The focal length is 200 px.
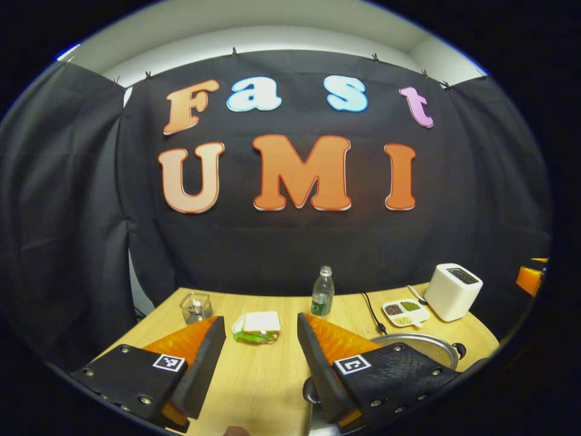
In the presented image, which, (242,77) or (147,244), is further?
(147,244)

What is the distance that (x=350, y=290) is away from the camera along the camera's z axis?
2.374 feet

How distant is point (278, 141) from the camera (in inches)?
25.27

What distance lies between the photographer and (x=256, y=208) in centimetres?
68.3

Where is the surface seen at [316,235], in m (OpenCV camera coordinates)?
(0.096, 0.073, 0.693)

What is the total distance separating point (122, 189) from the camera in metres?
0.659

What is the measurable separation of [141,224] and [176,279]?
369 mm

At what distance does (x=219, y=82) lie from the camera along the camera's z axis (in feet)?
2.060

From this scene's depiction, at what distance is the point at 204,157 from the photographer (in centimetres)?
66.7

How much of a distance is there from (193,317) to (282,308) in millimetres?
283

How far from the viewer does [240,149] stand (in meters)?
0.660

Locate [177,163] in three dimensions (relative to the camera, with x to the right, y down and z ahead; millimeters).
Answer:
(-468, -266, 681)

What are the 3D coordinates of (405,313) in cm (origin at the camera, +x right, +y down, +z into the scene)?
(37.0, 32.4, 45.1)

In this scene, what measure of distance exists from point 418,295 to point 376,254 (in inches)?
10.39

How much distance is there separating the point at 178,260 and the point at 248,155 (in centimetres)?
61.5

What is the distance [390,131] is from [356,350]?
812 millimetres

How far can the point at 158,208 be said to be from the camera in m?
0.724

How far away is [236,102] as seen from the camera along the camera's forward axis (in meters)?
0.639

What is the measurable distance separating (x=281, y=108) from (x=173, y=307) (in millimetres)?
912
